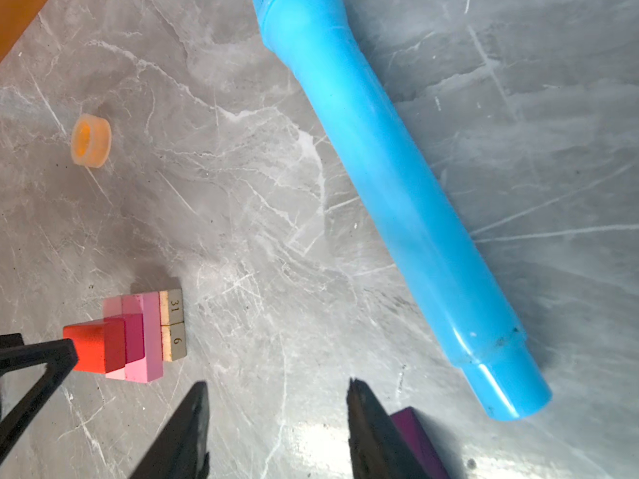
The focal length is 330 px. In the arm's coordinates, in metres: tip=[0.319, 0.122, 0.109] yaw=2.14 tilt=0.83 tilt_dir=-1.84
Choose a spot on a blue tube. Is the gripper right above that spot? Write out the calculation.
Blue tube: pixel (455, 290)
Going straight down, the gripper lands at: (383, 331)
Offset right in the image ≈ 0.039 m
Offset up in the image ≈ 0.025 m
Image right, in the arm's axes = (cos(yaw), sin(yaw)) = (cos(2.14), sin(2.14)) = (-0.539, 0.842)
Image up, in the arm's axes = (-sin(yaw), cos(yaw)) = (-0.842, -0.539)
Move = offset right × image right + offset up × image up = 0.039 × (-0.539, 0.842) + 0.025 × (-0.842, -0.539) = (-0.042, 0.019) m
New position = tip + move = (0.319, 0.122) + (-0.042, 0.019) = (0.277, 0.141) m
Distance to move = √((-0.042)² + 0.019²) = 0.046 m
Lined up (within 0.02 m)? 0.046 ≥ 0.02, so no
